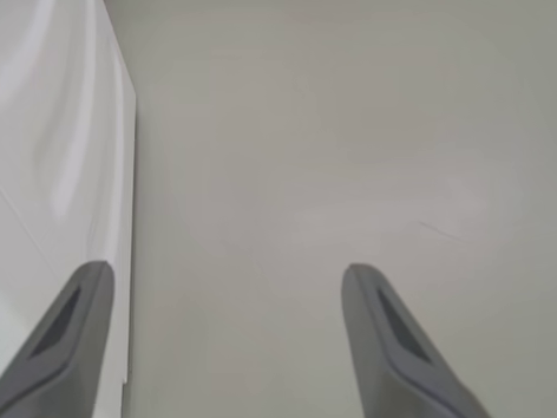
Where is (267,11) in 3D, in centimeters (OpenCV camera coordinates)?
(-1.7, -27.5, 79.1)

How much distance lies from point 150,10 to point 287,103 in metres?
0.318

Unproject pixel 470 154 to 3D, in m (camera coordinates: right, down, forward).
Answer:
(0.184, -0.053, 0.581)

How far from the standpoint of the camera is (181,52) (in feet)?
2.475

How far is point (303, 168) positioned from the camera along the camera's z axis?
59.6 centimetres

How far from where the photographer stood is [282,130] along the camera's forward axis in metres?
0.637

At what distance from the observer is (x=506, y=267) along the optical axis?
1.613ft

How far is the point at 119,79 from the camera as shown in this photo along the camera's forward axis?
2.015 feet

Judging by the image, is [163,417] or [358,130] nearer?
[163,417]

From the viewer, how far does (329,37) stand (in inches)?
29.14

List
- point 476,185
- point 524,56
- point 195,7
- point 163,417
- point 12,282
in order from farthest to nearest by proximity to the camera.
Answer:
point 195,7, point 524,56, point 476,185, point 163,417, point 12,282

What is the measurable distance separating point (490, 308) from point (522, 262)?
2.12 inches

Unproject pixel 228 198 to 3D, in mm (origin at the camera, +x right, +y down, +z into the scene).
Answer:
(-52, -10, 579)

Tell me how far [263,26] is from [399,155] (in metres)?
0.298

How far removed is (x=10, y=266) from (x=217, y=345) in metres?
0.221

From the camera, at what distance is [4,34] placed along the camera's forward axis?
0.318 meters

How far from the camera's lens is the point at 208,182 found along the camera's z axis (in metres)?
0.598

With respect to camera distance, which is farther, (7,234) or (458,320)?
(458,320)

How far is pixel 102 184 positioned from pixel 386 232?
10.02 inches

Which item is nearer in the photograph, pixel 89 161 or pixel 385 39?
pixel 89 161

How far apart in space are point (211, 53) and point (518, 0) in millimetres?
390

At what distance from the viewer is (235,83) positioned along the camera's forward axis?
2.304ft

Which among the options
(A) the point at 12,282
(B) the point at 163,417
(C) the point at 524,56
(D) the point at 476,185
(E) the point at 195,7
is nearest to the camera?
(A) the point at 12,282
